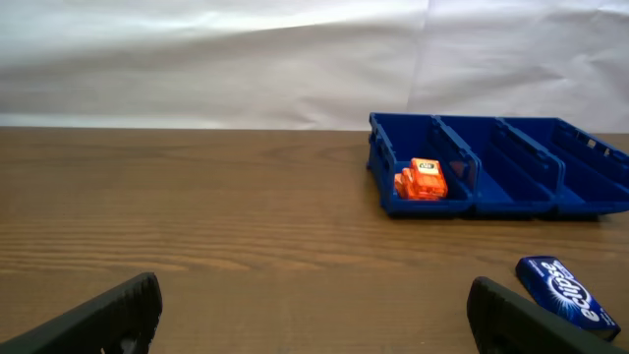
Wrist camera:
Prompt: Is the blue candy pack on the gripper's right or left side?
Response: right

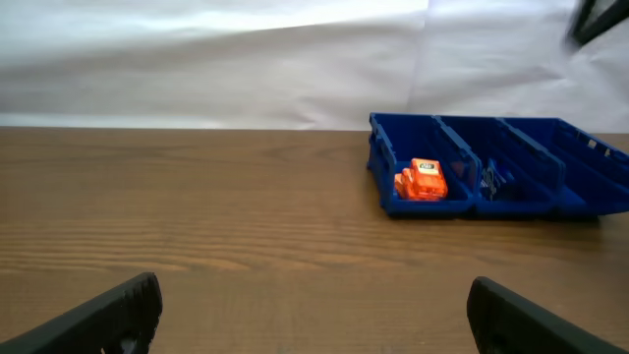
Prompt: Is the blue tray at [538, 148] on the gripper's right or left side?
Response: right

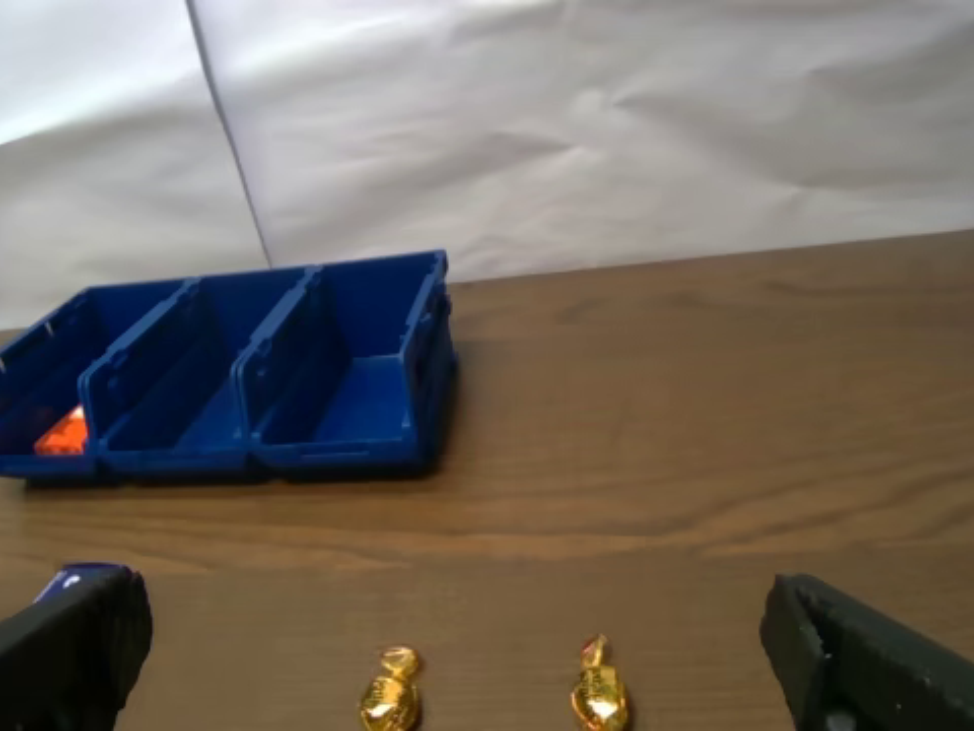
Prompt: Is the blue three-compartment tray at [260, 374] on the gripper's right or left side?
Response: left

